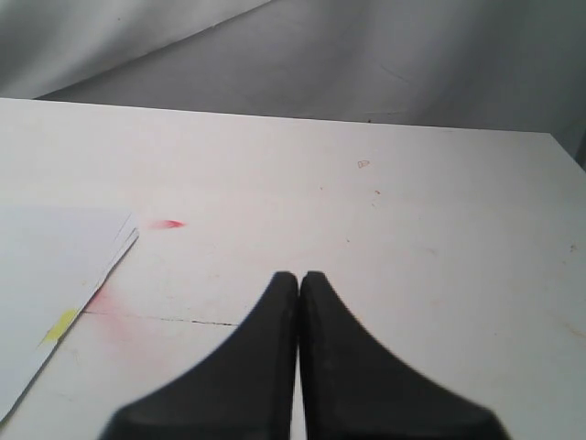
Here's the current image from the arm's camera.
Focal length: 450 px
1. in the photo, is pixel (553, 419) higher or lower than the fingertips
Lower.
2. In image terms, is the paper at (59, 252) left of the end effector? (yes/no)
Yes.
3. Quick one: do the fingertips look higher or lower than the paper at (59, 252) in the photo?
Lower.
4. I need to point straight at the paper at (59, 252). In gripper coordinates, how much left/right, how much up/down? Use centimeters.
Left 20.0 centimetres and down 10.5 centimetres.
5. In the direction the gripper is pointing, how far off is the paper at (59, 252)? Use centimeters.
25.6 centimetres.
